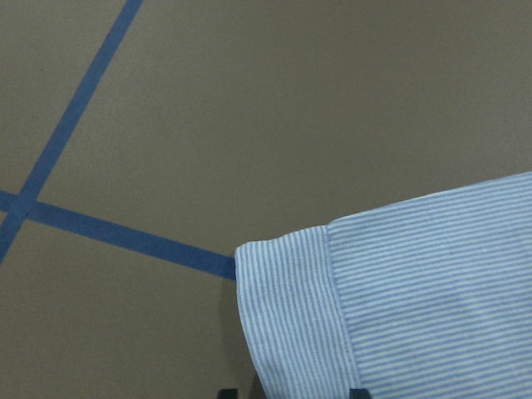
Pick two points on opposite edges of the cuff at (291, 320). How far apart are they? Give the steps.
Real size: about 4.2 cm
Endpoints: (242, 331), (340, 310)
Size in pixels = sqrt((340 - 242)^2 + (331 - 310)^2) = 100 px
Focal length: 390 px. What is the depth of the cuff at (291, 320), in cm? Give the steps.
Depth = focal length * real size / size in pixels = 390 * 4.2 / 100 = 16.4 cm
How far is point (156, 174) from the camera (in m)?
0.197
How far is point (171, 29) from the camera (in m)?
0.231
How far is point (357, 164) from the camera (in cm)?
19.6
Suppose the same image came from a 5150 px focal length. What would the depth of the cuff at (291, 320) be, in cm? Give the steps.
Depth = focal length * real size / size in pixels = 5150 * 4.2 / 100 = 216.3 cm
